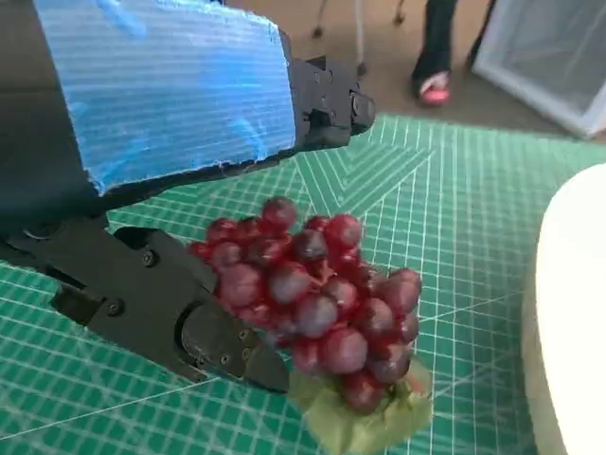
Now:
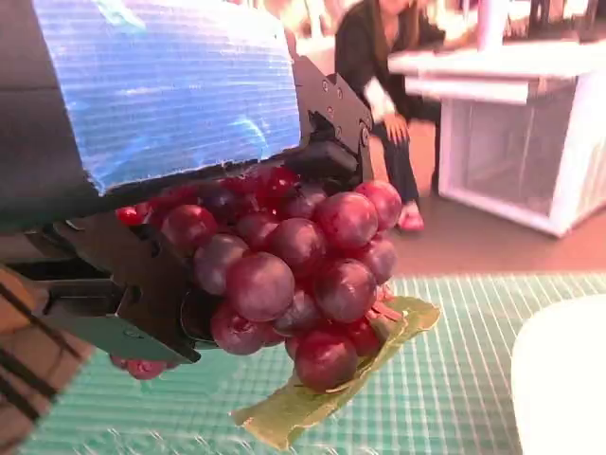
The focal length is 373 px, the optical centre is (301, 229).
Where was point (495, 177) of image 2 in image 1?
[542, 59]
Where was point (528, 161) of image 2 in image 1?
[588, 44]
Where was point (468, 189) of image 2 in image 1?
[506, 69]
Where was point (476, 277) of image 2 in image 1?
[505, 132]
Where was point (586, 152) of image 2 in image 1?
out of view
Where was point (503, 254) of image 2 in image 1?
hidden
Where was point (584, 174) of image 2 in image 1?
out of view
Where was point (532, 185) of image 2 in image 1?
[580, 74]
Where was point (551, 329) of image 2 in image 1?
[587, 183]
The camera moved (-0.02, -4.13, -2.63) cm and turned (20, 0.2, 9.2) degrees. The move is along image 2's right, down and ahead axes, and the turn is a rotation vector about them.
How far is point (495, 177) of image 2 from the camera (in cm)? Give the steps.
In image 1: (542, 59)
Lens distortion: small
Without the rotation = (542, 59) rotated by (-20, -0.2, -9.2) degrees = (499, 168)
Shift in y = 168 - 177 = -9 px, too small to triangulate
Estimated depth: about 154.5 cm
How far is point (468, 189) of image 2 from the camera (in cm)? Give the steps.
In image 1: (506, 69)
Lens distortion: small
Without the rotation = (506, 69) rotated by (-20, -0.2, -9.2) degrees = (470, 181)
Shift in y = 181 - 189 = -8 px, too small to triangulate
Estimated depth: about 167.0 cm
